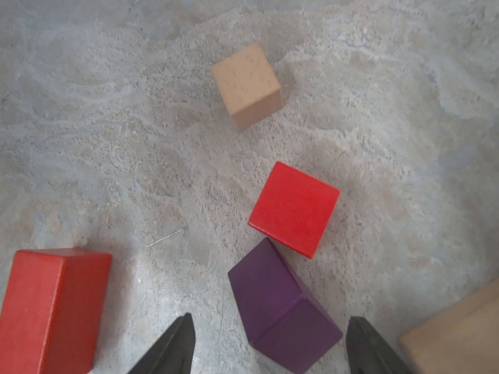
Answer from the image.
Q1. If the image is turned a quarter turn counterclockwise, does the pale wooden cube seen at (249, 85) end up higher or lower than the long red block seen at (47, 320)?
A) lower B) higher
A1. B

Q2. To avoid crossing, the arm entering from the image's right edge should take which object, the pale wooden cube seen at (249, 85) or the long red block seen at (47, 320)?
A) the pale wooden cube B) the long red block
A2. A

